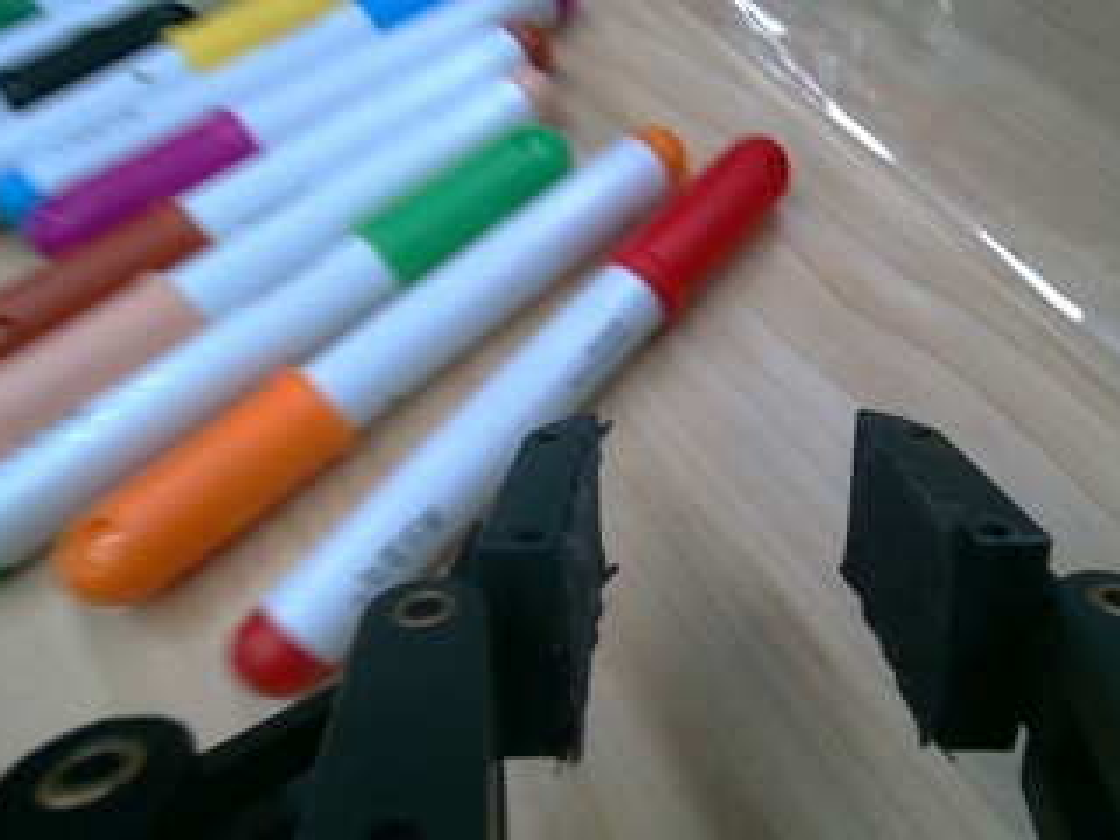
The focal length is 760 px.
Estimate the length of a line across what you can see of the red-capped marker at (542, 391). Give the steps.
Actual size ≈ 13.7 cm
Edge pixels: (250, 684), (782, 152)
Apparent size = √((782 - 250)² + (684 - 152)²) = 752 px
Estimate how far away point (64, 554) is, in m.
0.12
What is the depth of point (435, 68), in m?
0.17
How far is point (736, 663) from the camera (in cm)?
12.0
